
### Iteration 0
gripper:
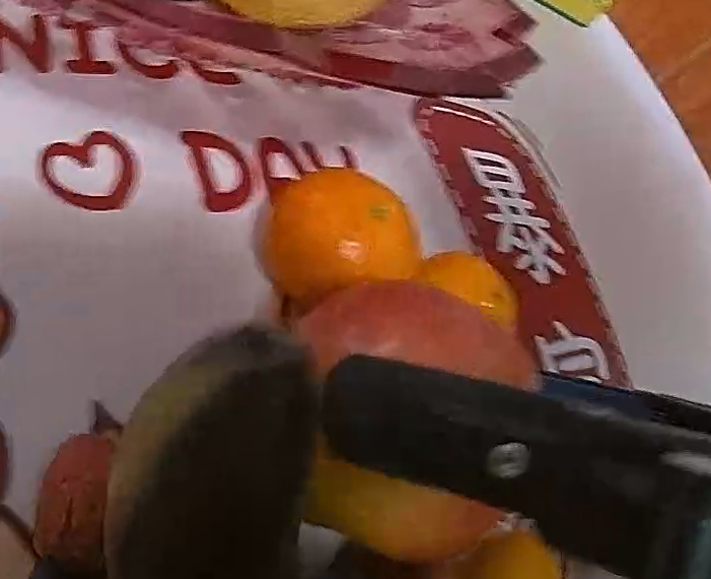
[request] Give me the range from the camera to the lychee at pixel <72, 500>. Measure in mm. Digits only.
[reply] 102

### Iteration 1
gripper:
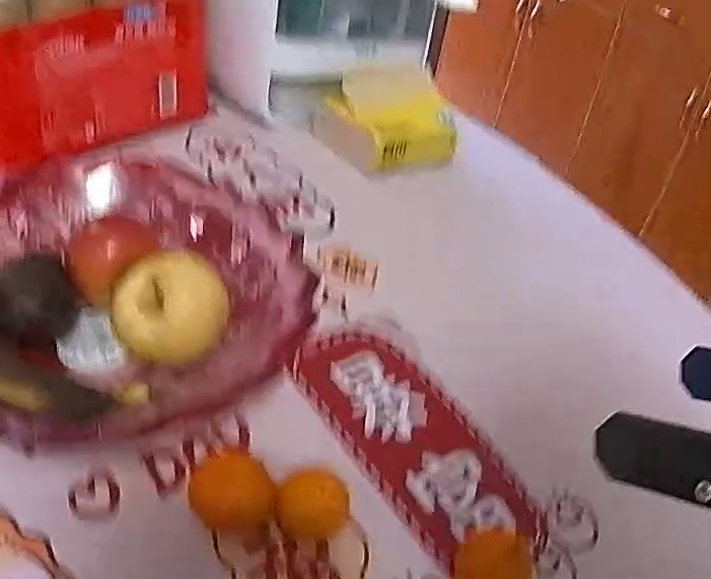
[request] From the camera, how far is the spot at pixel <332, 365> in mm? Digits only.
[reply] 426
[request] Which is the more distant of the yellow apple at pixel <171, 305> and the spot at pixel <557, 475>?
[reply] spot at pixel <557, 475>
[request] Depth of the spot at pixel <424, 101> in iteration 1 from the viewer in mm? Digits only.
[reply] 699
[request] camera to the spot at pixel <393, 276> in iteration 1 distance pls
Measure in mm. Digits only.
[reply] 527
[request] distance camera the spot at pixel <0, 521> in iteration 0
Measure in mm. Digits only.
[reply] 110
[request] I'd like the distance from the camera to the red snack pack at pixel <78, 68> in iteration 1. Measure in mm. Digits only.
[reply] 521
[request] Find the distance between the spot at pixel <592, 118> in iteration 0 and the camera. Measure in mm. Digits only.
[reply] 441
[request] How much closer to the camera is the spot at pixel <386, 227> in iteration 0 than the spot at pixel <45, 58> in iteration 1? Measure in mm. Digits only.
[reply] 315
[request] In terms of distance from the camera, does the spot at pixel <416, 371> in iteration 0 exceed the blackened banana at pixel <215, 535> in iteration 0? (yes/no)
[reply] Yes.
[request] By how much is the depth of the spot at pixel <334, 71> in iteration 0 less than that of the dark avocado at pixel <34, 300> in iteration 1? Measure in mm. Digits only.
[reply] 208
